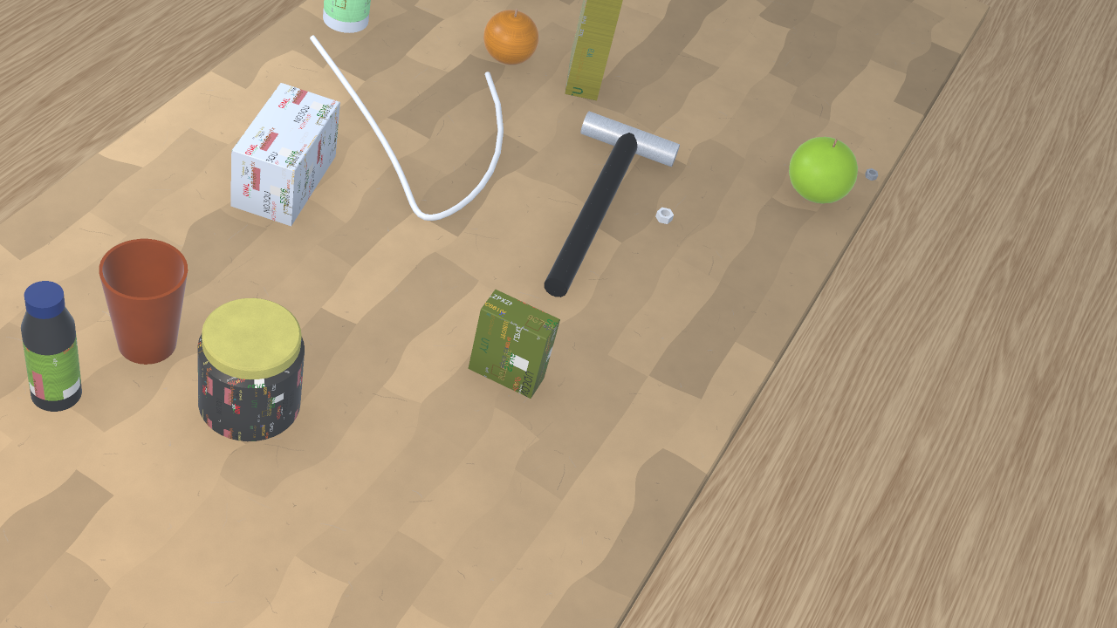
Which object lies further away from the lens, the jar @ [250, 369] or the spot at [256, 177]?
the spot at [256, 177]
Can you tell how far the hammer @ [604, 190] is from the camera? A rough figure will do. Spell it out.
one hundred forty-seven centimetres
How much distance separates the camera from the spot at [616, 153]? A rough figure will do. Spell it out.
one hundred fifty-two centimetres
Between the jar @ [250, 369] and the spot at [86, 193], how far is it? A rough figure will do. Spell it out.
thirty-six centimetres
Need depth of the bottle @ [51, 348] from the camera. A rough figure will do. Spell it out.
one hundred twelve centimetres
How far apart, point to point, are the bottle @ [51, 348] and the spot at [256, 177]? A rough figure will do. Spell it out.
thirty centimetres
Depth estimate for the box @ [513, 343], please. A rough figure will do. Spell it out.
one hundred twenty-five centimetres
